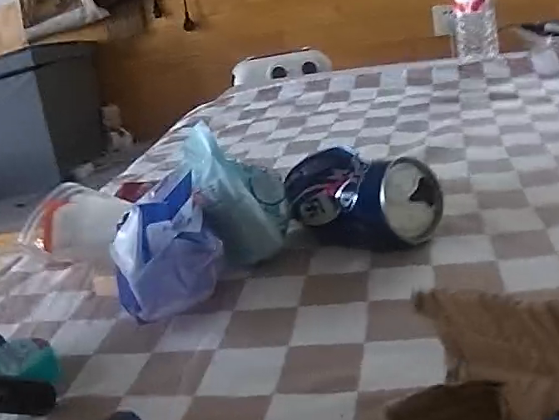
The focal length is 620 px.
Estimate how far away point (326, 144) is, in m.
0.65
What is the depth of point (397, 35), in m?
1.66
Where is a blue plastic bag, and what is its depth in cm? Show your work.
Location: (163, 251)
Endpoints: (116, 272), (209, 229)
Size in the image = sqrt((209 - 116)**2 + (272 - 229)**2) = 102 px
True size ~ 5.7 cm
Depth = focal length * true size / size in the image = 620 * 5.7 / 102 = 34.6 cm
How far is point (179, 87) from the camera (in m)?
1.75
